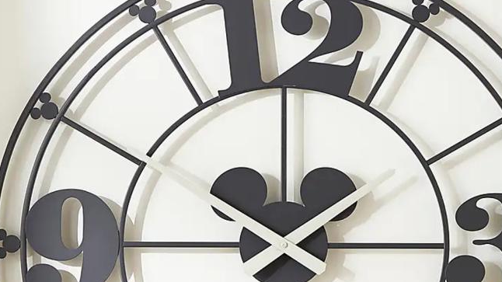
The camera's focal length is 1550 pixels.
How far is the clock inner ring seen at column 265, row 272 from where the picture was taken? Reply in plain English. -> The clock inner ring seen at column 265, row 272 appears at a camera distance of 1891 mm.
